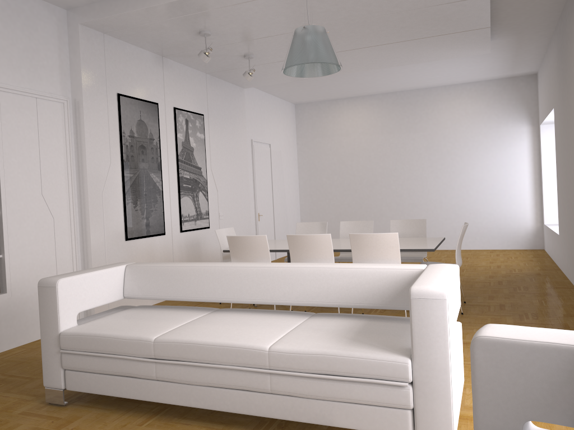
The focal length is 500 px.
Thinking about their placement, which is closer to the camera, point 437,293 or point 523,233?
point 437,293

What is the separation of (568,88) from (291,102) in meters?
6.48

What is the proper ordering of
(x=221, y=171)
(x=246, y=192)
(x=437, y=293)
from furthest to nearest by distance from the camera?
(x=246, y=192) → (x=221, y=171) → (x=437, y=293)

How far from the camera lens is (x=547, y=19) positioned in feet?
21.7

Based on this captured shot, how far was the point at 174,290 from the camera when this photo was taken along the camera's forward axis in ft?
11.9

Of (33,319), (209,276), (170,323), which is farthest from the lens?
(33,319)

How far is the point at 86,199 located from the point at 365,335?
389 cm

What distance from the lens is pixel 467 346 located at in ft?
13.5

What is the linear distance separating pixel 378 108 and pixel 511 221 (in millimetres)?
3693

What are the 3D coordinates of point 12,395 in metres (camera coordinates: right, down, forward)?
(-1.95, 1.36, 3.54)

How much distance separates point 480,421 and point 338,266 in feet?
5.35

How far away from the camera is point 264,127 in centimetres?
1023

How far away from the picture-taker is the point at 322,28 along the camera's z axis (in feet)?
11.9

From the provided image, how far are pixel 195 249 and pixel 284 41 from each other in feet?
10.6

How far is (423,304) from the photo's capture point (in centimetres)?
235

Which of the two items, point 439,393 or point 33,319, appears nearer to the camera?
point 439,393

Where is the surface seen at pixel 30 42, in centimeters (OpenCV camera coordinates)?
(-261, -165, 505)

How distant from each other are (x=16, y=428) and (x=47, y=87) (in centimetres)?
352

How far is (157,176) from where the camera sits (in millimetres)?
6598

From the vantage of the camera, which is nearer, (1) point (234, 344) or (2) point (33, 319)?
(1) point (234, 344)

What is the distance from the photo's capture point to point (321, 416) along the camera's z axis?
2.57m

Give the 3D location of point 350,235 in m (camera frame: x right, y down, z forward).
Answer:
(0.61, 0.31, 4.83)

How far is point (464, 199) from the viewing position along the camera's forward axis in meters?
10.5
